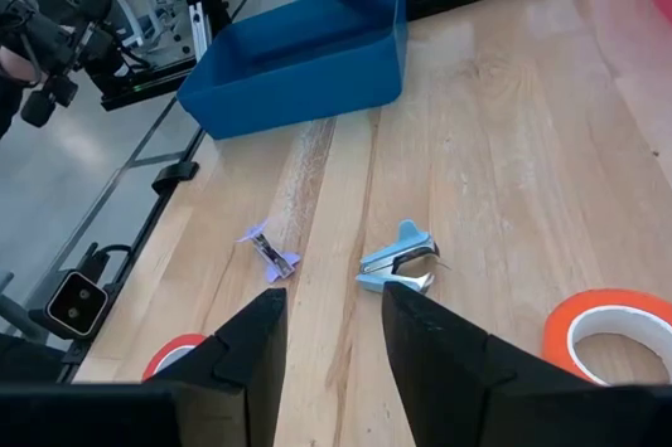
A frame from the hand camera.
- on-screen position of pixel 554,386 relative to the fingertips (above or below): below
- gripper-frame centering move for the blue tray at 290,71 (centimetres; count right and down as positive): (-2, -6)
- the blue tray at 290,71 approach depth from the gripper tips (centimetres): 34
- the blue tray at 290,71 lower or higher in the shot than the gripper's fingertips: higher
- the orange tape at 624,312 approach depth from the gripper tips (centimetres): 7
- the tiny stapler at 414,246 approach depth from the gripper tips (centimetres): 14
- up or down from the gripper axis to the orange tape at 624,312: down
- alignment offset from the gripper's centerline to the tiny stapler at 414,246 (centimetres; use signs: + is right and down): (6, 4)
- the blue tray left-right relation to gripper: left
